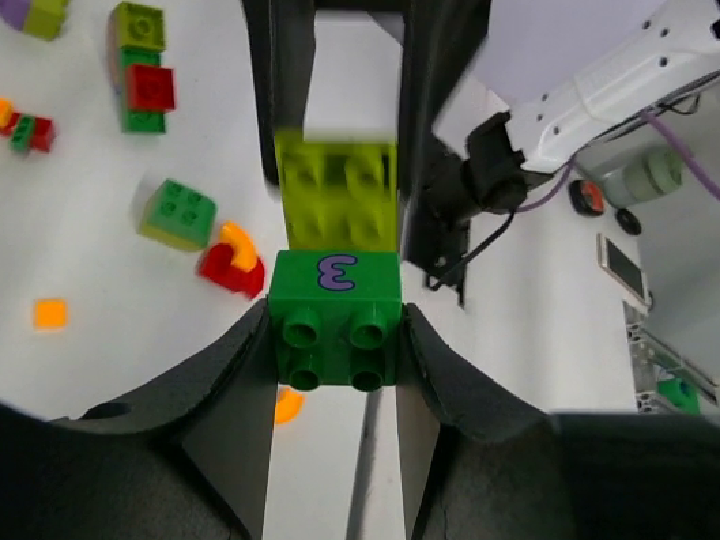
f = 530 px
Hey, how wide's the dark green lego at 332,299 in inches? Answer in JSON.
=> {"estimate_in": 1.2}
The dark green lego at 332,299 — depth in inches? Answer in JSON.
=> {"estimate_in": 4.9}
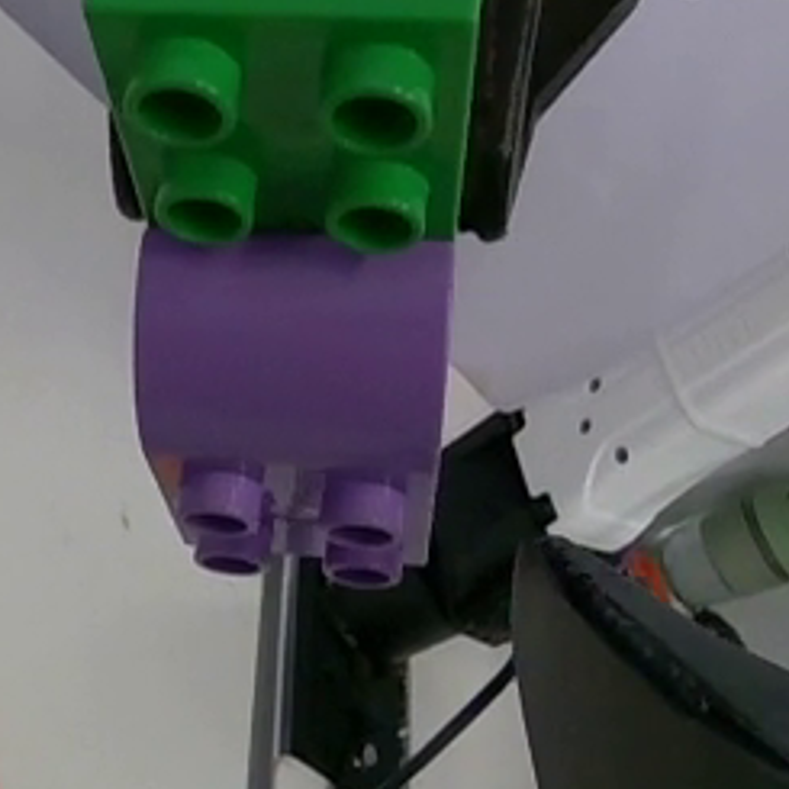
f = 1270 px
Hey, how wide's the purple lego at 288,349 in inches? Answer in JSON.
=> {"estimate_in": 1.1}
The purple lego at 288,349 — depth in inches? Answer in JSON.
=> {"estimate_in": 4.6}
